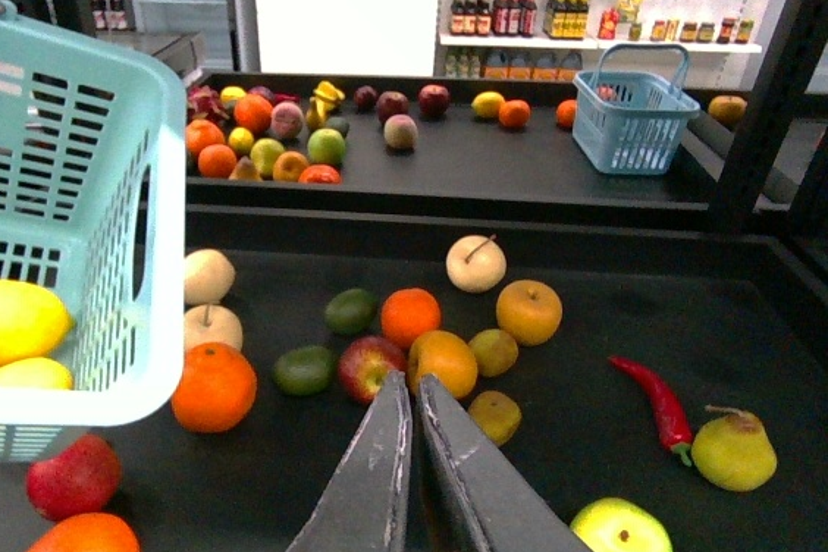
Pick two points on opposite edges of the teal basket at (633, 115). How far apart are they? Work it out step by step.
Physical size ≈ 27.6 cm
Edges: (577, 110), (699, 110)
Apparent size = 699 - 577 = 122 px
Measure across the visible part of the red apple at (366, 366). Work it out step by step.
Physical size ≈ 7.8 cm
Edges: (344, 388), (392, 343)
Apparent size = √((392 - 344)² + (388 - 343)²) = 66 px
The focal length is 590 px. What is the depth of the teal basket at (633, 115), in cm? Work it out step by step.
Distance = focal length · physical size / apparent size = 590 · 27.6 / 122 = 133.5 cm
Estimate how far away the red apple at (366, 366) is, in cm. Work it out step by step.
Distance = focal length · physical size / apparent size = 590 · 7.8 / 66 = 69.7 cm
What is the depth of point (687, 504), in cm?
59.1
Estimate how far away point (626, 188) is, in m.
1.299
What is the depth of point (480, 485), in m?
0.071
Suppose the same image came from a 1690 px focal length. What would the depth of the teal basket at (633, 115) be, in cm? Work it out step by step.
Distance = focal length · physical size / apparent size = 1690 · 27.6 / 122 = 382.3 cm
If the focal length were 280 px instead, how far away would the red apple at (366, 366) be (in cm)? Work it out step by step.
Distance = focal length · physical size / apparent size = 280 · 7.8 / 66 = 33.1 cm
